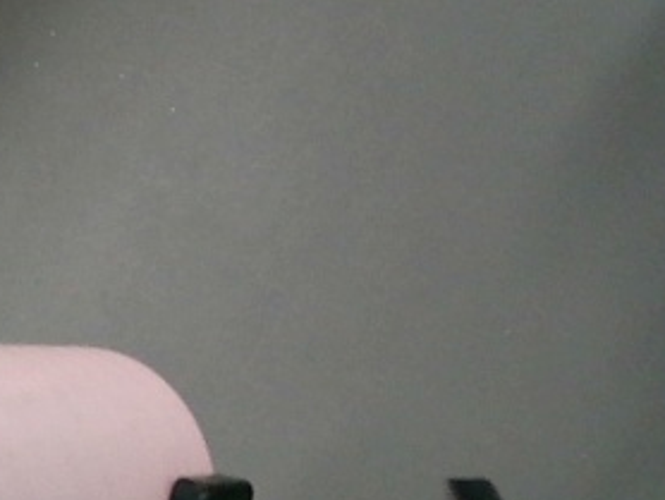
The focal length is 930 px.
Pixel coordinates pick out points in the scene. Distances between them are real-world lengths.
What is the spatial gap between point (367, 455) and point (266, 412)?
0.066 meters

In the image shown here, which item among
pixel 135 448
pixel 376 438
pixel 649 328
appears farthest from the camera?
pixel 376 438

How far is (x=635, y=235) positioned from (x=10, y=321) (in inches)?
15.29

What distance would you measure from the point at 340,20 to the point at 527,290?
0.182 meters

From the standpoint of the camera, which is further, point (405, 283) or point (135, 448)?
point (405, 283)

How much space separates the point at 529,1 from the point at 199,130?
19.8 centimetres

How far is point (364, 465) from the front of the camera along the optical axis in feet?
1.895

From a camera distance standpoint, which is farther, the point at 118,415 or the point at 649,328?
the point at 649,328

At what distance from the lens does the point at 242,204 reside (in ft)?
1.800

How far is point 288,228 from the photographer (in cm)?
54.7

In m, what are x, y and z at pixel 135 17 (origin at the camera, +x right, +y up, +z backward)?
(-0.117, 0.137, -0.530)

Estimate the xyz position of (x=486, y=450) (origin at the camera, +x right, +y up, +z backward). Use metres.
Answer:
(0.088, -0.116, -0.560)

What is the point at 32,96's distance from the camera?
21.90 inches

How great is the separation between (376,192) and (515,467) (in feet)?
0.592

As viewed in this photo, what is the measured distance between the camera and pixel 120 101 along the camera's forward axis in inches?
21.50

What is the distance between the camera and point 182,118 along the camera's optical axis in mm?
541

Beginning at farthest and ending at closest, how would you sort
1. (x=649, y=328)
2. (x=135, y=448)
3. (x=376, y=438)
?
(x=376, y=438), (x=649, y=328), (x=135, y=448)

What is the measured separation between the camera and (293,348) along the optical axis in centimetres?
56.7

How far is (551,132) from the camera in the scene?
19.86 inches

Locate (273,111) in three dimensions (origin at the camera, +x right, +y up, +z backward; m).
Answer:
(-0.035, 0.080, -0.530)

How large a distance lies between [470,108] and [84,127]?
231 mm

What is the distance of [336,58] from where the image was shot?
51.5cm

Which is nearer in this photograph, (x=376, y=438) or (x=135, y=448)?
(x=135, y=448)
